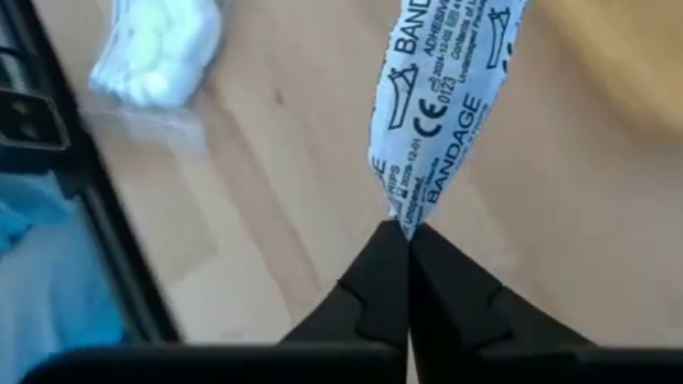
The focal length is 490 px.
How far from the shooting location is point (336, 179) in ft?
0.872

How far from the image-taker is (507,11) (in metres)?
0.093

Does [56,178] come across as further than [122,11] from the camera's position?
Yes

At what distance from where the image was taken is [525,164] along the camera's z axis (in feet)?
0.763

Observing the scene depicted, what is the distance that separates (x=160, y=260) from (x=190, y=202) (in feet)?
0.131

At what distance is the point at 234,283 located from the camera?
11.22 inches

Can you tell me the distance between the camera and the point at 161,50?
28.5 cm

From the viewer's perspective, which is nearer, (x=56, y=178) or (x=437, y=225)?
(x=437, y=225)

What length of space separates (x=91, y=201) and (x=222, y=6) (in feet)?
0.484

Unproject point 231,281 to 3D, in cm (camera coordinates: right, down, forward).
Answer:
(-6.2, 5.0, 28.5)

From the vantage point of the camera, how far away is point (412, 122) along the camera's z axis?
3.77 inches

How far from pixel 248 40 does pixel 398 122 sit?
0.218m

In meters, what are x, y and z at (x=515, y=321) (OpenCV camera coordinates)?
(0.023, 0.017, 0.064)

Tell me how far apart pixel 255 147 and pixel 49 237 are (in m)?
0.382

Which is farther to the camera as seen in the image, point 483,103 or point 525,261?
point 525,261

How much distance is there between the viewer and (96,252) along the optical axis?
0.316 metres

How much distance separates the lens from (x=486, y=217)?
23.8 cm

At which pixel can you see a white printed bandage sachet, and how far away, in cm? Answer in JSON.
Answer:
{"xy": [453, 50], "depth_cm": 9.3}
